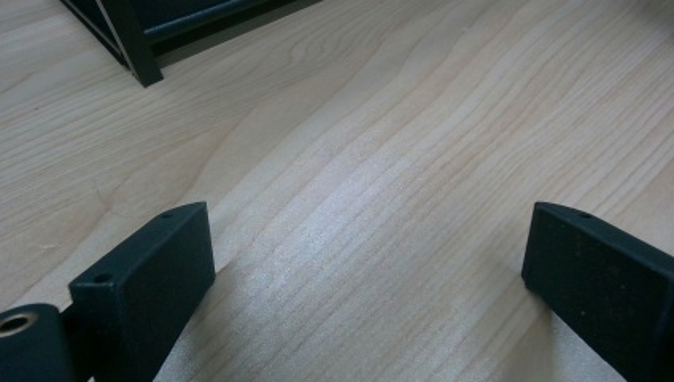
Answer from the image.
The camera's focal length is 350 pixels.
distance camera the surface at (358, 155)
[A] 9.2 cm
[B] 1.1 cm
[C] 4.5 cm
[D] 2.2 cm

[A] 9.2 cm

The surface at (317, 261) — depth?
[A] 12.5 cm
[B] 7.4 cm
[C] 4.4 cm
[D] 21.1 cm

[B] 7.4 cm

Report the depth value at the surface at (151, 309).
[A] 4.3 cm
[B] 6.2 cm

[A] 4.3 cm

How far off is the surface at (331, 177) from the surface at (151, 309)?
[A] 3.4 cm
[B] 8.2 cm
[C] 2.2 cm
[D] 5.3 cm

[D] 5.3 cm

